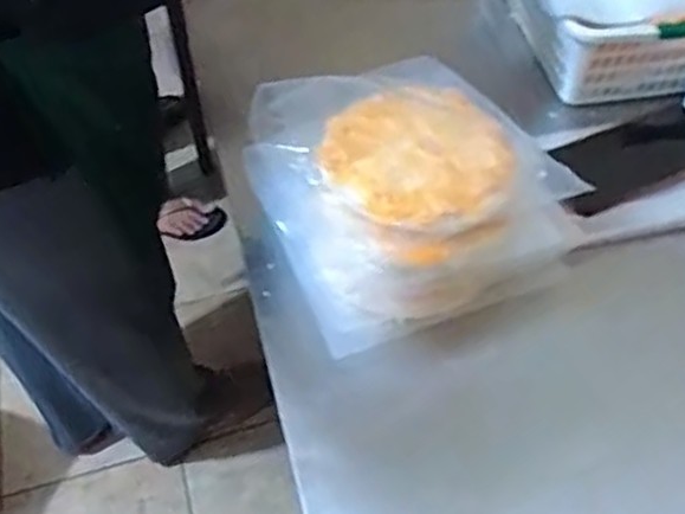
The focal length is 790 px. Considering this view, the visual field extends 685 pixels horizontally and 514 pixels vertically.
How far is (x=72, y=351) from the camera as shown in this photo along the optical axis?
109.7 cm

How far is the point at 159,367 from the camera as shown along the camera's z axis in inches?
45.33

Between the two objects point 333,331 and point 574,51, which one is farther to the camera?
point 574,51

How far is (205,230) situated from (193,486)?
0.546m

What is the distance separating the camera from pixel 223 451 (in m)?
1.366

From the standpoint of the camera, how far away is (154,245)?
1049 mm

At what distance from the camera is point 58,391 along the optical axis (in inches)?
46.96

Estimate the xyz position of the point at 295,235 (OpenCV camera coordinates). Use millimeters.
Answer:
(-38, -17, 630)

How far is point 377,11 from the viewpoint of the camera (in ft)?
3.006

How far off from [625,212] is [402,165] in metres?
0.221

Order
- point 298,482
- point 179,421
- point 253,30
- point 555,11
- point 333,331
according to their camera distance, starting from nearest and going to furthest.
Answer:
point 298,482 → point 333,331 → point 555,11 → point 253,30 → point 179,421

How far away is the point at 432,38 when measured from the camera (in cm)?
87.6

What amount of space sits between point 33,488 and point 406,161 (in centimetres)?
106.1

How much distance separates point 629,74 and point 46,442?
3.680 feet

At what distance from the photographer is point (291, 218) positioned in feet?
2.072

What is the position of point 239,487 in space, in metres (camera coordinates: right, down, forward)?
(-0.168, 0.375, 1.294)

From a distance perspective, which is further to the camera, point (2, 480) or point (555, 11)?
point (2, 480)

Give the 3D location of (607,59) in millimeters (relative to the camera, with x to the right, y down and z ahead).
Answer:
(245, -182, 736)

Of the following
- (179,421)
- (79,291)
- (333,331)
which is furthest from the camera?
(179,421)

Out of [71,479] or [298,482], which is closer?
[298,482]

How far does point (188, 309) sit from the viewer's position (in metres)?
1.547

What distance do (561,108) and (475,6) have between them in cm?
17.0
